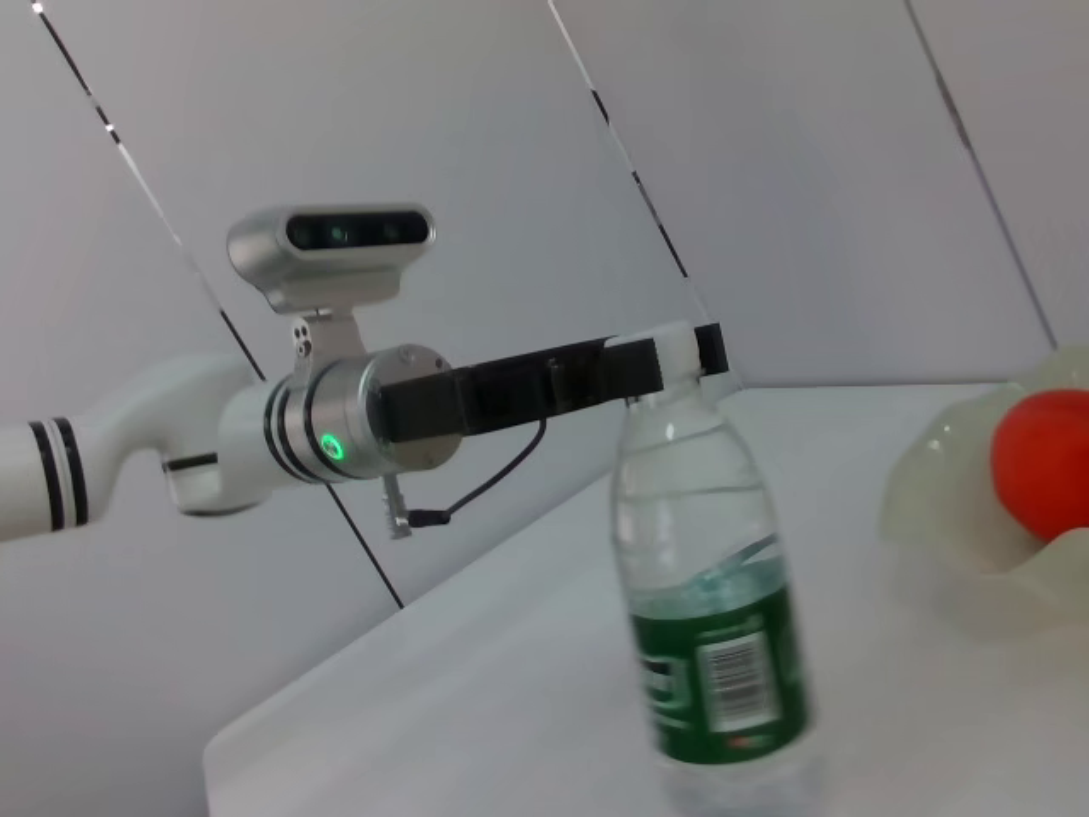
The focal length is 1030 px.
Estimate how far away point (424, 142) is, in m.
0.930
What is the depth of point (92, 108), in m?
0.839
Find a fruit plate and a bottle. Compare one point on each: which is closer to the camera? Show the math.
Fruit plate: at (943, 506), depth ~ 51.2 cm
Bottle: at (701, 560), depth ~ 37.8 cm
Comparison: 37.8 < 51.2
Answer: bottle
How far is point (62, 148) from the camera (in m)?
0.831
